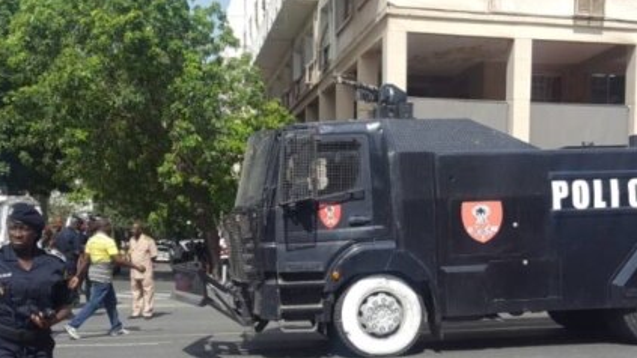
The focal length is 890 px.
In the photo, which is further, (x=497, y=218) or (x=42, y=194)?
(x=42, y=194)

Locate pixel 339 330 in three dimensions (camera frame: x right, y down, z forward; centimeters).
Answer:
(23, 166, 971)

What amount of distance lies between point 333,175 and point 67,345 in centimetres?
454

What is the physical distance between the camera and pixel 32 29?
26.1 meters

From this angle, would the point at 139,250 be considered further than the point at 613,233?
Yes

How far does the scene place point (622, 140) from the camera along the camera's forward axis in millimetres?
22497

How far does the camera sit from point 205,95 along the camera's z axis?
22.9 metres

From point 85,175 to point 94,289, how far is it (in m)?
13.3

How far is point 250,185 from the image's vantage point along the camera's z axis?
10370 mm

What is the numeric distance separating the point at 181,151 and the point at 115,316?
10590 mm

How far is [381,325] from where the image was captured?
976 centimetres

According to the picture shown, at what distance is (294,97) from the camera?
35.7 m

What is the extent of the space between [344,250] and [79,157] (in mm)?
16815

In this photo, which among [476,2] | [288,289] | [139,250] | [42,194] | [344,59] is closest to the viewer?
[288,289]

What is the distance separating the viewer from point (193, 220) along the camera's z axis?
25.1 metres

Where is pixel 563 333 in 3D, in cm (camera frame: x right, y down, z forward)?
(327, 205, 1164)

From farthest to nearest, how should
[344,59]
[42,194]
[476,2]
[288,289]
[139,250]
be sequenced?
[42,194] > [344,59] > [476,2] > [139,250] > [288,289]

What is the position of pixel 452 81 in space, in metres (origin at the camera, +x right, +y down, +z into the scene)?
(4.18, -3.02, 27.79)

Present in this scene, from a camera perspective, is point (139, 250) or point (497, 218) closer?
point (497, 218)

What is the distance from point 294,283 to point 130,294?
12689 millimetres

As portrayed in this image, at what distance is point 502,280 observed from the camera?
989 centimetres

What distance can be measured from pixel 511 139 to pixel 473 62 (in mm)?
15855

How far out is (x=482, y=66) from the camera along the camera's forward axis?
25.7 metres
